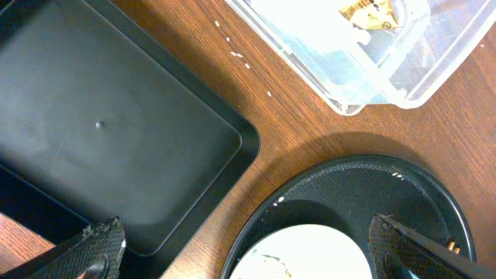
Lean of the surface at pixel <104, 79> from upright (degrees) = 90 deg
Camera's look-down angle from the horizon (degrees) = 76 deg
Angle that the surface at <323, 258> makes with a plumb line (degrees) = 83 deg
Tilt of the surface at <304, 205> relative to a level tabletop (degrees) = 2 deg
